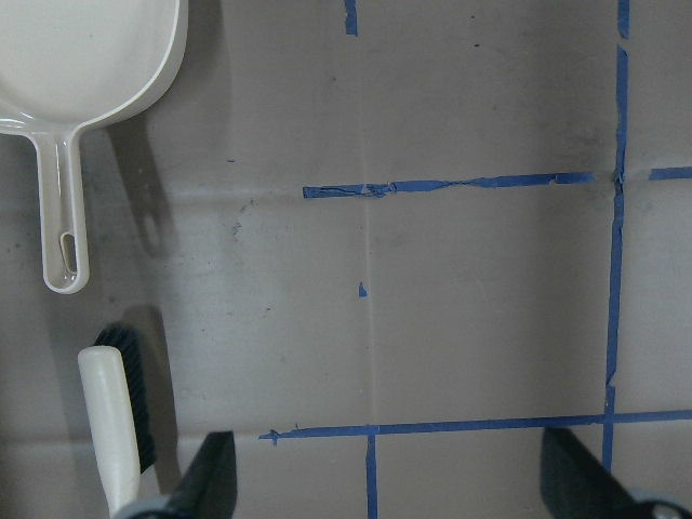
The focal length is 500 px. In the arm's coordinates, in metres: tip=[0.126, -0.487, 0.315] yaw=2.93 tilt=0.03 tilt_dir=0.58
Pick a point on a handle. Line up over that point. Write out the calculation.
Handle: pixel (61, 197)
Spot straight below the gripper: (367, 283)
Error right in the image ≈ -0.238 m
Error up in the image ≈ 0.085 m
Image right, in the arm's axes = (cos(yaw), sin(yaw)) = (cos(2.93), sin(2.93)) = (-0.978, 0.210)
Image up, in the arm's axes = (-sin(yaw), cos(yaw)) = (-0.210, -0.978)
Move = error right · image right + error up · image up = -0.238 · (-0.978, 0.210) + 0.085 · (-0.210, -0.978) = (0.215, -0.133) m
Goal = tip + move = (0.126, -0.487) + (0.215, -0.133) = (0.341, -0.620) m
Length of the move = √(0.215² + (-0.133)²) = 0.253 m
Already lined up (within 0.02 m)? 0.253 ≥ 0.02, so no
